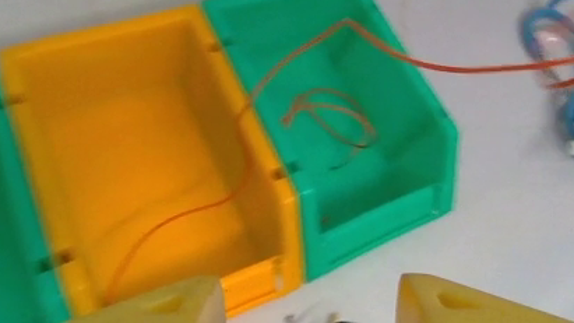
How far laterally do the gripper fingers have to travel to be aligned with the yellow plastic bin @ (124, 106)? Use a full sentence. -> The left-right offset of the yellow plastic bin @ (124, 106) with respect to the end effector is 12.5 centimetres to the left.
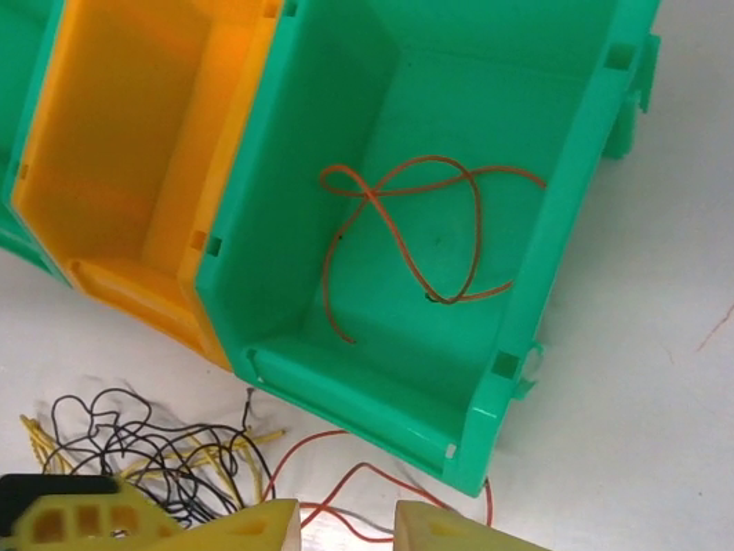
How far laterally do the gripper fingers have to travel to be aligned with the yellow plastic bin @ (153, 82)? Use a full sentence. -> The left-right offset of the yellow plastic bin @ (153, 82) with respect to the end effector is 10.3 centimetres to the left.
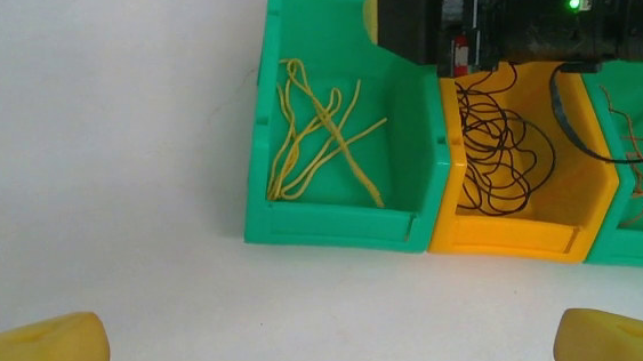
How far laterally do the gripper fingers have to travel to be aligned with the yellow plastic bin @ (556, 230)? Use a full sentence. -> The left-right offset of the yellow plastic bin @ (556, 230) with respect to the end effector is 15.9 centimetres to the right.
